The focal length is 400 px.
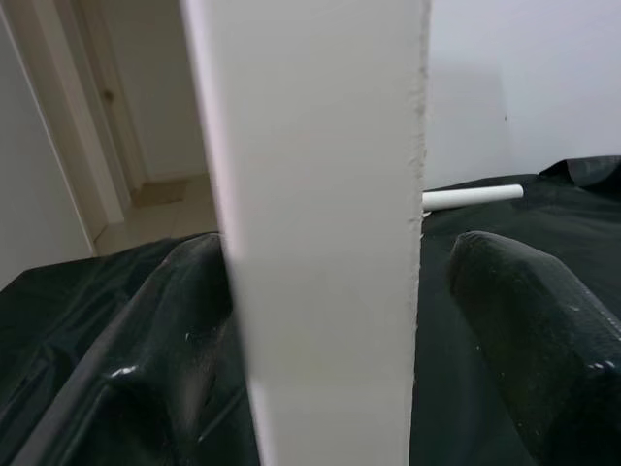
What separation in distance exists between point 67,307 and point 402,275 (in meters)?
0.482

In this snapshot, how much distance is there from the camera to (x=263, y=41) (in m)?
0.063

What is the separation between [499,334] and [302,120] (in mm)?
54

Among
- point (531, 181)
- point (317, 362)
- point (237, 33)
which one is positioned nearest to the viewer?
point (237, 33)

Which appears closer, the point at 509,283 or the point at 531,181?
the point at 509,283

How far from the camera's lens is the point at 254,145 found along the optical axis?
0.223 ft

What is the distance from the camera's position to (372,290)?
7.9cm

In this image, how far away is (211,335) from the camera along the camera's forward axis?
7.5 cm

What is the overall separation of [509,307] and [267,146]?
0.171 feet

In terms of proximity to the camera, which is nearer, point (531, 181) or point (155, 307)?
point (155, 307)

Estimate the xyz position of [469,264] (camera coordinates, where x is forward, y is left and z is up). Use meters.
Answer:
(0.086, -0.034, -0.007)

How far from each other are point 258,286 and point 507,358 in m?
0.048

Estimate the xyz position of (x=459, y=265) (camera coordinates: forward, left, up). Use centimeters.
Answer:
(9.0, -3.3, -0.8)

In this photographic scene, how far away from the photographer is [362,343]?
84 mm

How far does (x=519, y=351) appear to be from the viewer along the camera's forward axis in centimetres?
6.9

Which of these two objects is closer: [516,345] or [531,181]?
[516,345]

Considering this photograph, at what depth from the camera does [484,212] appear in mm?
590

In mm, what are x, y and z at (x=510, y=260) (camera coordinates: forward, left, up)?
(75, -37, -5)

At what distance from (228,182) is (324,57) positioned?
0.026 metres

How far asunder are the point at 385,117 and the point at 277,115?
1.8cm

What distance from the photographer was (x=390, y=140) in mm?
68

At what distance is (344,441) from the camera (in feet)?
0.315

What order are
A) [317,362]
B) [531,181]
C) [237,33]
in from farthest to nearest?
[531,181]
[317,362]
[237,33]
